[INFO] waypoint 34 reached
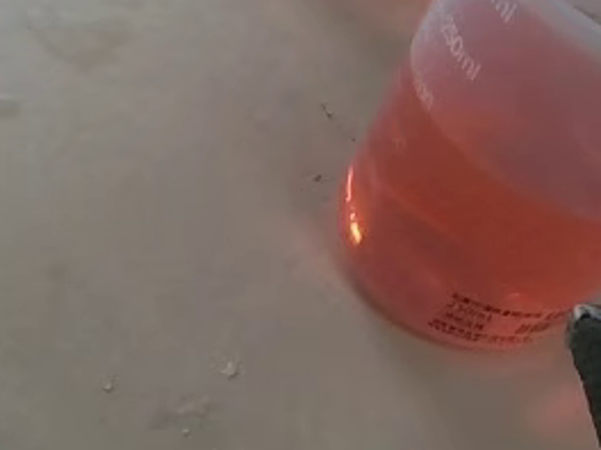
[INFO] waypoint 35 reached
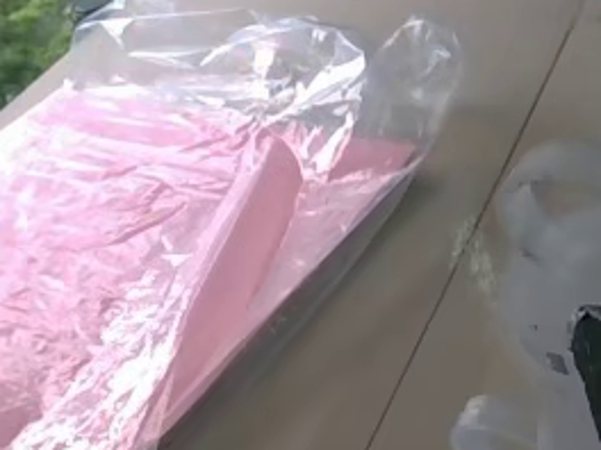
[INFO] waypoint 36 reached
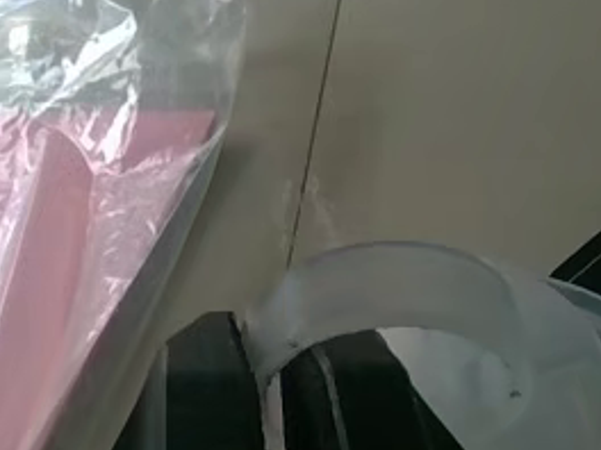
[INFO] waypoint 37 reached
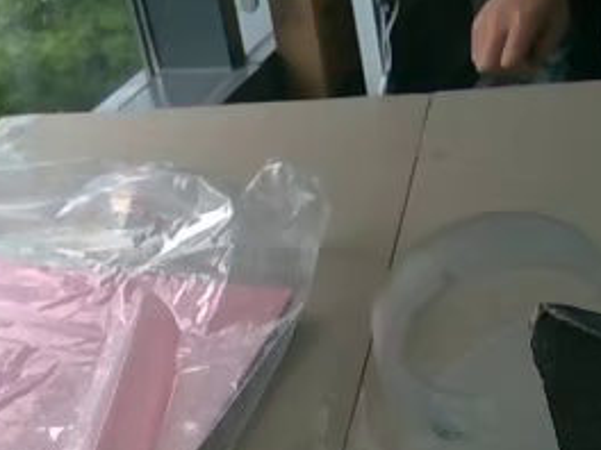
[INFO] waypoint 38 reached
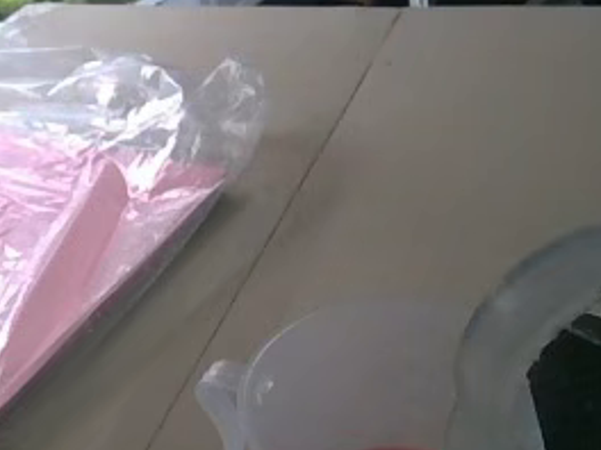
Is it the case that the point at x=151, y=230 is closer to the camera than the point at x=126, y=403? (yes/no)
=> No.
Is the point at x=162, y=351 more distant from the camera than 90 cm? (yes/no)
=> No.
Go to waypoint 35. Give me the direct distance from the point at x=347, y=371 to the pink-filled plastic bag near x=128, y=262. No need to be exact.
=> Just about 12 cm.
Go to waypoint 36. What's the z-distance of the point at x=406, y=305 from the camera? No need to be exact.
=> Looks like 11 cm.
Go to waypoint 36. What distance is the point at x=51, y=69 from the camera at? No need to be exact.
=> Somewhere near 40 cm.
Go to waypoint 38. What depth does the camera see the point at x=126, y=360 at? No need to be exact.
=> It's roughly 43 cm from the lens.
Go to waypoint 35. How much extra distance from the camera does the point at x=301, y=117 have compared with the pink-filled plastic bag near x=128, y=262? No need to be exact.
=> Around 7 cm, I think.
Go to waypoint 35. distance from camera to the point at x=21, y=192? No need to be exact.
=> The camera is 48 cm from the point at x=21, y=192.
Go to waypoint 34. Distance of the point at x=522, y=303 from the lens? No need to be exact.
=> 19 cm from the camera.
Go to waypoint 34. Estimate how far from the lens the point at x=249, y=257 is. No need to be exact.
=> Depth: 20 cm.
